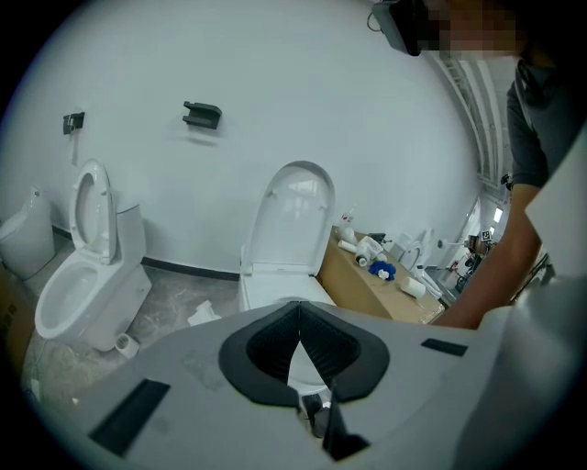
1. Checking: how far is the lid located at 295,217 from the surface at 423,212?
I get 149.1 cm.
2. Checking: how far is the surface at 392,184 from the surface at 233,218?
I get 115.6 cm.
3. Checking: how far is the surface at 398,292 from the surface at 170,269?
I get 147.4 cm.
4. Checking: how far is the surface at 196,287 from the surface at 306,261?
I get 81.9 cm.
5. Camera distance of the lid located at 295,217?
Looks like 61.4 cm.
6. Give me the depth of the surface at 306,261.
Approximately 72.0 cm.
